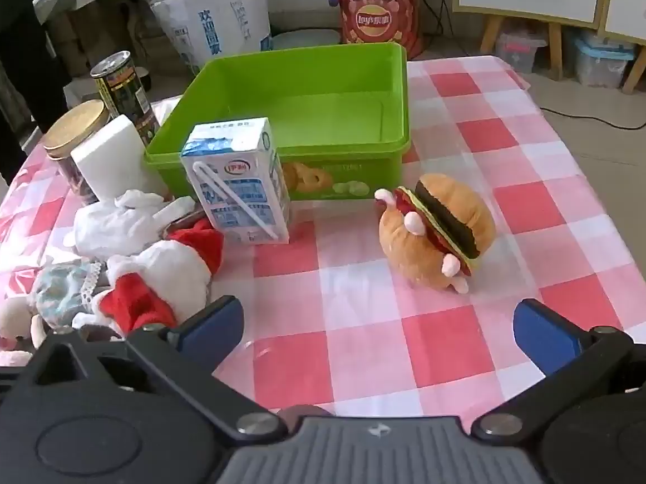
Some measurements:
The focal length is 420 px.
**Question:** Is the breadth of the burger plush smaller than 2 in? Yes or no?
**Answer:** no

**Question:** Estimate how far from the lens the green bin is.
**Answer:** 19.4 in

